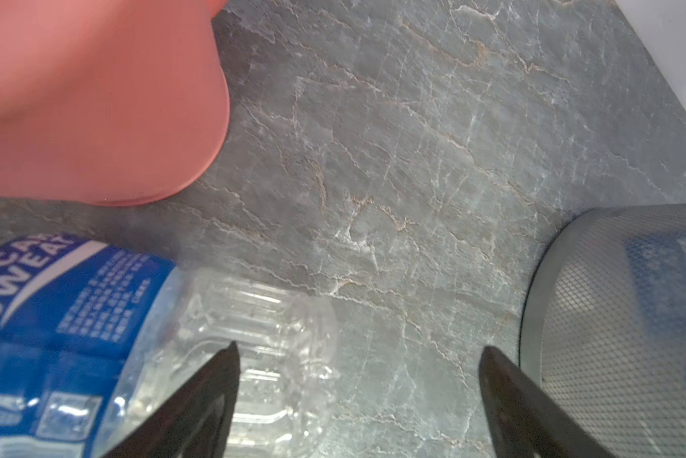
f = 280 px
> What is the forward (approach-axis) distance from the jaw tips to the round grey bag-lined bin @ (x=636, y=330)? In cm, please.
4.8 cm
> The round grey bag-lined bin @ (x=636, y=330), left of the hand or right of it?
Right
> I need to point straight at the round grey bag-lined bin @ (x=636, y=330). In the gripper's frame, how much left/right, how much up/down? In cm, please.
Right: 15.8 cm, down: 4.0 cm
